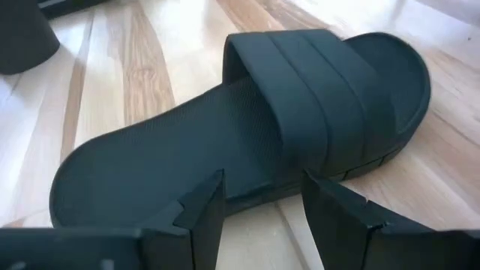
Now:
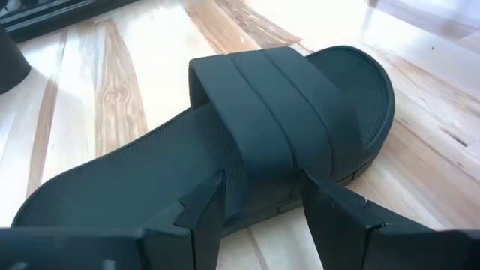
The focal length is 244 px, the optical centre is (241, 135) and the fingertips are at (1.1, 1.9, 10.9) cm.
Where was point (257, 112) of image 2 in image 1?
[295, 87]
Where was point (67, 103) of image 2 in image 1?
[96, 78]
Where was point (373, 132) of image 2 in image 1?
[407, 116]
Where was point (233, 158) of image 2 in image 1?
[265, 133]
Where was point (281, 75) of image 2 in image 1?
[319, 55]
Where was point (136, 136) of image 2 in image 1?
[164, 110]
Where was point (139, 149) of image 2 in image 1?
[171, 122]
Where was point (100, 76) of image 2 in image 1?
[127, 54]
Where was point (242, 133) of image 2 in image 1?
[281, 105]
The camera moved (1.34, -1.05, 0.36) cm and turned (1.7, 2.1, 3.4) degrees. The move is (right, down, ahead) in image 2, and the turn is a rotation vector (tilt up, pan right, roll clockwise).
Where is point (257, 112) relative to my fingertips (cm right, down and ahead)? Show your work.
Match in image 1: (295, 87)
Lens distortion: small
With the camera's turn undone = (295, 87) rotated by (-1.7, -2.1, -3.4) degrees = (283, 92)
Parallax in x = 283 − 257 = 26 px
Pixels from centre = 283 − 241 = 42 px
Depth = (focal length × move right − pixels from centre × move ahead) ÷ parallax = (244 × 1.34 − 42 × 0.36) ÷ 26 = (326.96 − 15.12) ÷ 26 = 311.84 ÷ 26 = 12.0 cm
Right of the camera = (x − centre x) × depth ÷ focal length = (257 − 241) × 12.0 ÷ 244 = 0.8 cm
Down from the camera = (y − centre y) × depth ÷ focal length = (112 − 135) × 12.0 ÷ 244 = -1.1 cm
Offset = (right, down, depth) − fingertips = (0.8, -1.1, 12.0) − (1.1, 1.9, 10.9) = (-0.3, -3.0, 1.1) cm
Between the fingers? no
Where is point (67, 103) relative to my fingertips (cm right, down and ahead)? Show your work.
Match in image 1: (96, 78)
Lens distortion: small
With the camera's turn undone = (96, 78) rotated by (-1.7, -2.1, -3.4) degrees = (82, 93)
Parallax in x = 82 − 67 = 15 px
Pixels from centre = 82 − 241 = -159 px
Depth = (focal length × move right − pixels from centre × move ahead) ÷ parallax = (244 × 1.34 − (-159) × 0.36) ÷ 15 = (326.96 − (-57.24)) ÷ 15 = 384.2 ÷ 15 = 25.6 cm
Right of the camera ≈ -18.4 cm
Down from the camera ≈ -3.5 cm
Offset = (right, down, depth) − fingertips = (-18.4, -3.5, 25.6) − (1.1, 1.9, 10.9) = (-19.5, -5.4, 14.7) cm
Between the fingers? no
